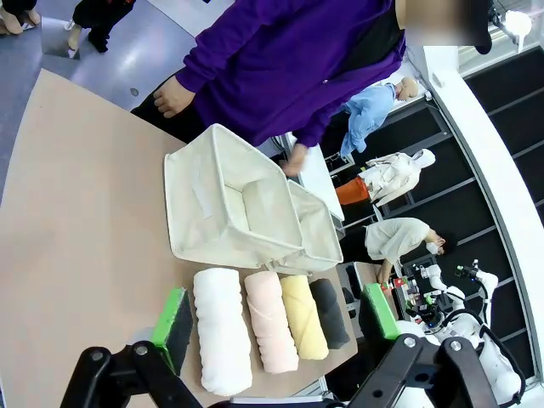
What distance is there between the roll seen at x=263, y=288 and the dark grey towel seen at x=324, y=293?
Estimated: 33.5 cm.

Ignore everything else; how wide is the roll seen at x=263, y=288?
I'd say 7.2 cm.

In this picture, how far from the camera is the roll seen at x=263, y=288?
Roughly 61.9 cm from the viewpoint.

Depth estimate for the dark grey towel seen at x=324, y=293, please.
Close to 89.0 cm.

